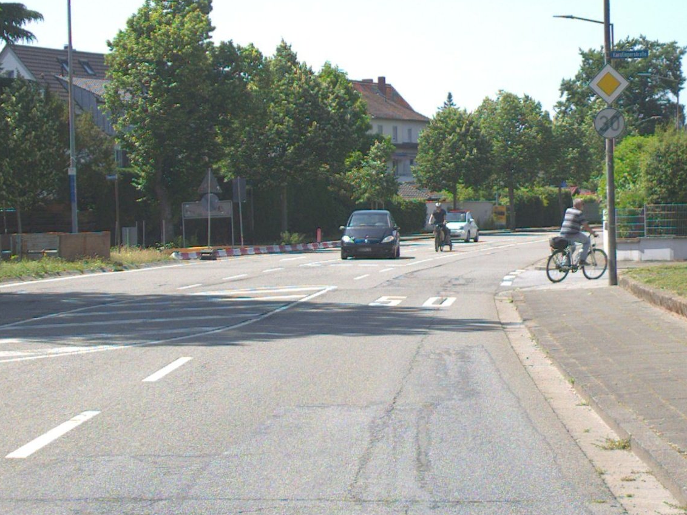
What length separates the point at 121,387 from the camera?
709 inches

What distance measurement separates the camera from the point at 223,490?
11.2m

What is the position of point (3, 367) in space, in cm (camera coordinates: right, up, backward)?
(-324, -104, -1988)

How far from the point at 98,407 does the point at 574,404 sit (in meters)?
3.81

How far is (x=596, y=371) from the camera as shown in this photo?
62.5 ft

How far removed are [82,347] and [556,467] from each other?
37.5 feet

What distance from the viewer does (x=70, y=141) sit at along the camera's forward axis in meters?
73.6

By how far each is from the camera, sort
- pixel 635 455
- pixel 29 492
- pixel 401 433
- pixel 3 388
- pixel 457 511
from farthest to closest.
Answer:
pixel 3 388 > pixel 401 433 > pixel 635 455 > pixel 29 492 > pixel 457 511

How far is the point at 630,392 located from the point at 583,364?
11.3ft

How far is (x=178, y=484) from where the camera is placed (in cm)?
1155

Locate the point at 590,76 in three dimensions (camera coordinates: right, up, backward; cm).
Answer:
(469, 342, -3942)

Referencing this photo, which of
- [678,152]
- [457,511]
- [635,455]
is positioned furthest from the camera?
[678,152]

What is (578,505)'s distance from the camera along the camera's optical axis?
1069cm

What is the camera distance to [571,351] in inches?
870

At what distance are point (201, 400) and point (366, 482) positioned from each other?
5448 millimetres

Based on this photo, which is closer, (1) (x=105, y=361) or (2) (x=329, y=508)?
(2) (x=329, y=508)

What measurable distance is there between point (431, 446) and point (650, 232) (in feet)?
147

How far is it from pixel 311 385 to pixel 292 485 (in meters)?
6.76

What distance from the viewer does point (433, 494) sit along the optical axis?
36.3 ft

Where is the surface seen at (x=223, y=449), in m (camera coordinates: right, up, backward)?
(-0.77, -1.22, -13.25)

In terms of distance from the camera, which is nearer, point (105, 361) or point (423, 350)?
point (105, 361)

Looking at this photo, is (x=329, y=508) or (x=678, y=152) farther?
(x=678, y=152)

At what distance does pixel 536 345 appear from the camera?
24485 mm
